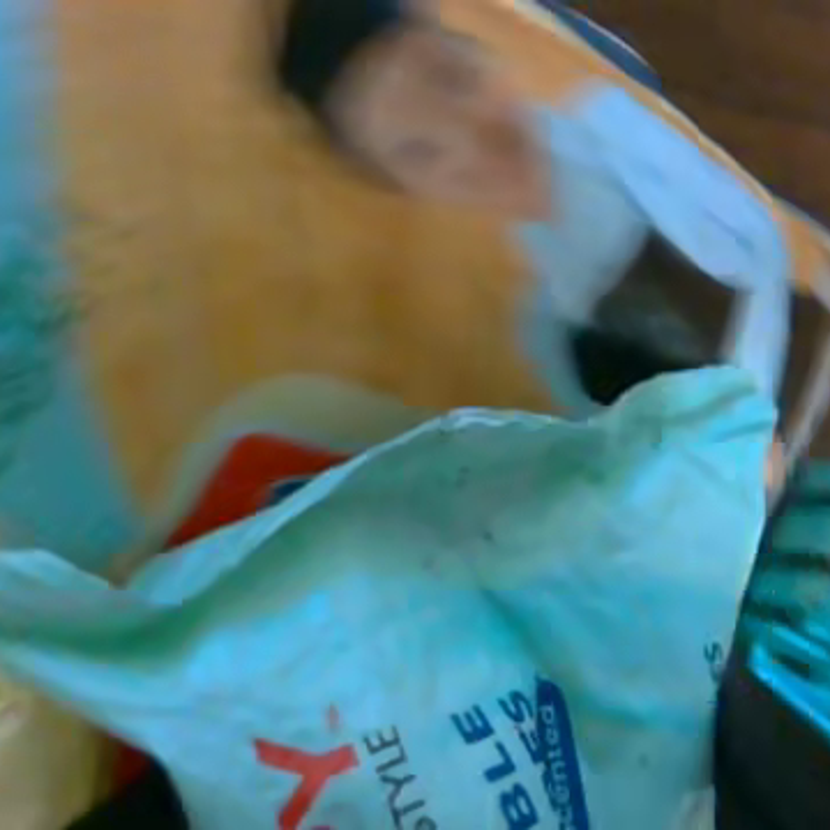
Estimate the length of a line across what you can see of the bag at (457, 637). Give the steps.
True size ~ 6.3 cm
Edges: (71, 705), (741, 588)
Size in the image = sqrt((741 - 71)**2 + (705 - 588)**2) = 680 px
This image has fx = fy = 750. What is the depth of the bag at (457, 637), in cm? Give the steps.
Depth = focal length * true size / size in the image = 750 * 6.3 / 680 = 6.9 cm
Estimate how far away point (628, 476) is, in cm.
7.7
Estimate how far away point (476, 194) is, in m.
0.106
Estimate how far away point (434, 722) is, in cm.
6.6
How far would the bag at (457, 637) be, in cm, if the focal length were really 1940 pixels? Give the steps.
Depth = focal length * true size / size in the image = 1940 * 6.3 / 680 = 18.0 cm
